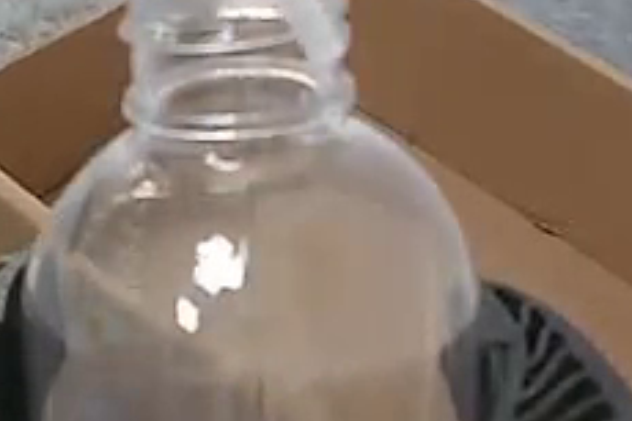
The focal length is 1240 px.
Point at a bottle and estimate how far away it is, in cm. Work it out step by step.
Position in the image: (251, 293)
Edges: (26, 331), (474, 331)
Span in pixels = 474 - 26 = 448 px
Physical span ≈ 4.2 cm
Depth = focal length · physical span / span in pixels = 1240 · 4.2 / 448 = 11.6 cm
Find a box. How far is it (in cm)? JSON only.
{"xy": [600, 199], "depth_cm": 32.8}
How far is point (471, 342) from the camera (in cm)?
11.5
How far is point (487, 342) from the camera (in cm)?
11.4
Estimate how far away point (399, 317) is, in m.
0.110
